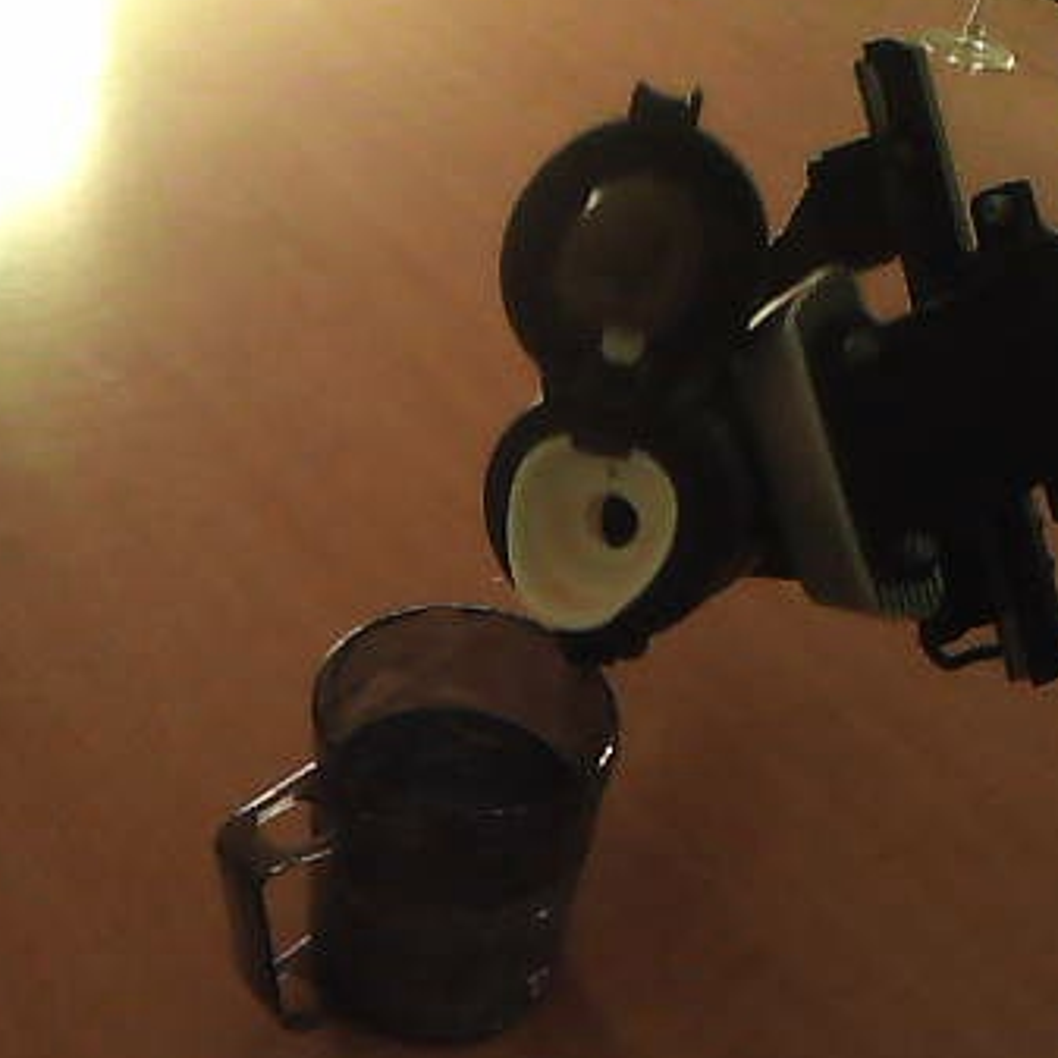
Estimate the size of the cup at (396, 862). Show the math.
Actual size ≈ 12.1 cm
Endpoints: (353, 1020), (468, 606)
Apparent size = √((468 - 353)² + (1020 - 606)²) = 430 px
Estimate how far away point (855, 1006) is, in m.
0.43
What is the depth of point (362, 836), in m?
0.35
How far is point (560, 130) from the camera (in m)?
0.89
